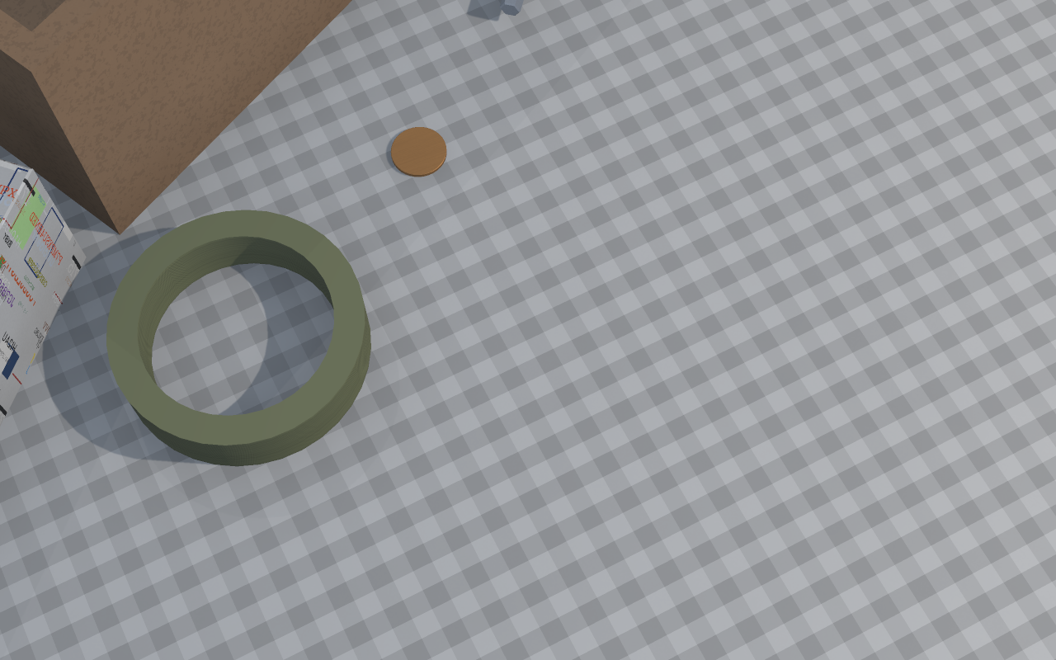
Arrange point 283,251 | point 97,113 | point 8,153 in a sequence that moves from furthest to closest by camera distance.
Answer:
point 8,153, point 283,251, point 97,113

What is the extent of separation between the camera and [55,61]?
0.527 meters

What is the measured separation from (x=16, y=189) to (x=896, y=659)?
0.365m

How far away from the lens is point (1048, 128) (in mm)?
647

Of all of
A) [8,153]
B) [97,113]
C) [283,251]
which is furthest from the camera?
[8,153]

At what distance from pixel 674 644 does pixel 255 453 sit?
0.567 feet

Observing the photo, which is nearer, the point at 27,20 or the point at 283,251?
the point at 283,251

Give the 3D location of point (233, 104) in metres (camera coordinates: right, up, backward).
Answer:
(-0.125, 0.096, -0.644)

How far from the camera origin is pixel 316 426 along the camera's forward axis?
0.580 meters

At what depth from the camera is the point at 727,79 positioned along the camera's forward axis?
0.658 meters

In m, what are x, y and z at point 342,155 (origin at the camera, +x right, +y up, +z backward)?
(-0.079, 0.074, -0.644)

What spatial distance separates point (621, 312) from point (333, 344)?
0.385 ft

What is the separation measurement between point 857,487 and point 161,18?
1.040 feet

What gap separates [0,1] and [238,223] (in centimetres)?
17.3

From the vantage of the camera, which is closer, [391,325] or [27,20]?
[391,325]

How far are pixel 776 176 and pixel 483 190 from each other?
12.3 centimetres

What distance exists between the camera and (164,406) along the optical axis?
0.572m

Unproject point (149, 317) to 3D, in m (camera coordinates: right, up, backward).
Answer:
(-0.150, 0.005, -0.600)

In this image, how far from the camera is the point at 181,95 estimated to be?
0.606 m

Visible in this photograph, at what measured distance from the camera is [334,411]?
1.913 ft

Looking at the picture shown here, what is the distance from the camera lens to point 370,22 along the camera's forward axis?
672 millimetres

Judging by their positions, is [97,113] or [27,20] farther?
[27,20]

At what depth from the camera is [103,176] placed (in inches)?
23.37
